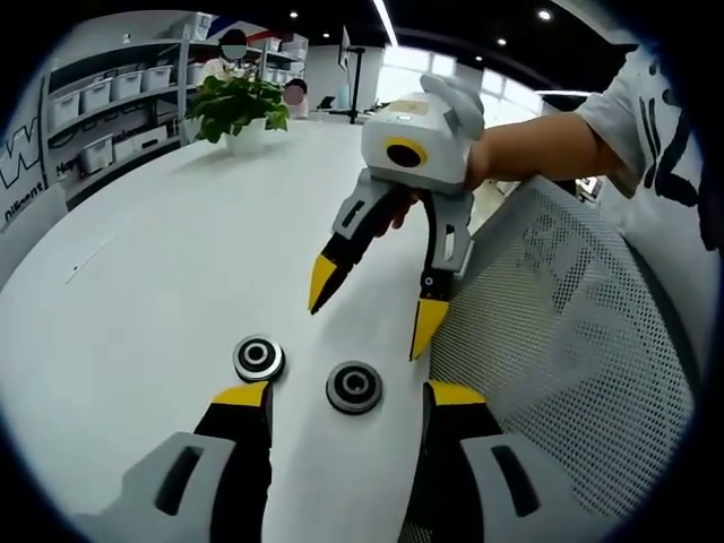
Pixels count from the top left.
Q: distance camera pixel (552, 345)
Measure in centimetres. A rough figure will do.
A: Its depth is about 14 cm.
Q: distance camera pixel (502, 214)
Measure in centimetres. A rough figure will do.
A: Its depth is about 24 cm.
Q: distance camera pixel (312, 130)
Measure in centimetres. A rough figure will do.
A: Its depth is about 114 cm.
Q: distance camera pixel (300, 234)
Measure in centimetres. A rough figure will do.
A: Its depth is about 34 cm.
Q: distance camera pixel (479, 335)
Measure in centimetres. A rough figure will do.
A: Its depth is about 21 cm.
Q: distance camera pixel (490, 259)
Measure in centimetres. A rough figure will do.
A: Its depth is about 25 cm.
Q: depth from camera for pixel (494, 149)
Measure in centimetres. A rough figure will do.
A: 19 cm.
